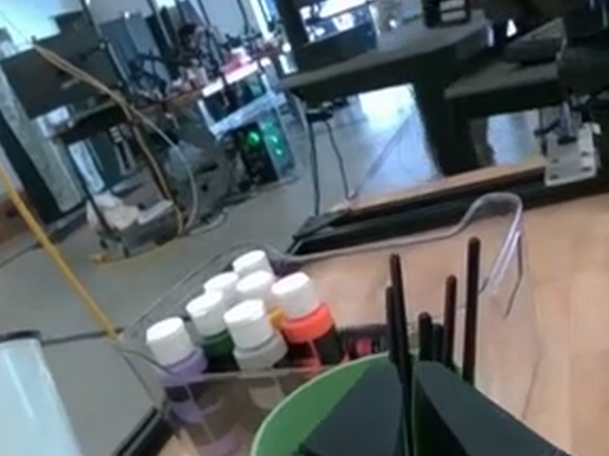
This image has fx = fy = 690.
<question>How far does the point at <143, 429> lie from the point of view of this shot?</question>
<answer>52.5 cm</answer>
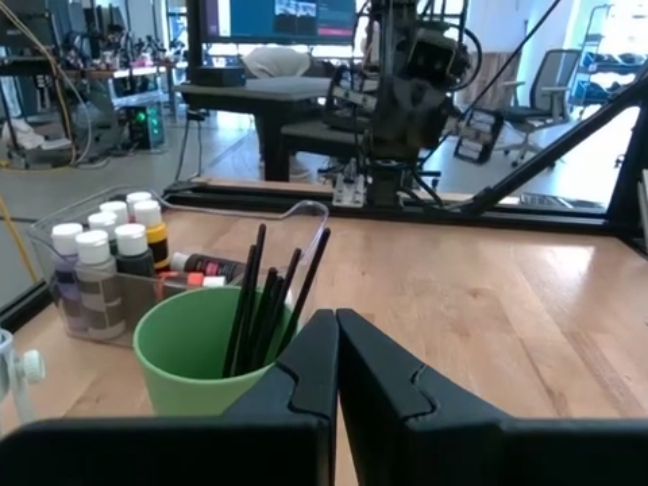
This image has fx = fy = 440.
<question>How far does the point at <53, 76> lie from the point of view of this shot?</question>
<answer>408.4 cm</answer>
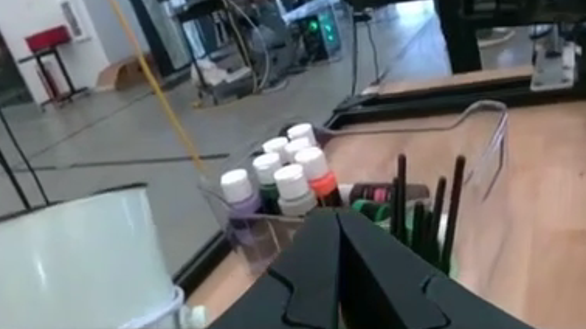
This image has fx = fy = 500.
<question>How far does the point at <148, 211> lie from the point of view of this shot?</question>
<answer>28.1 cm</answer>
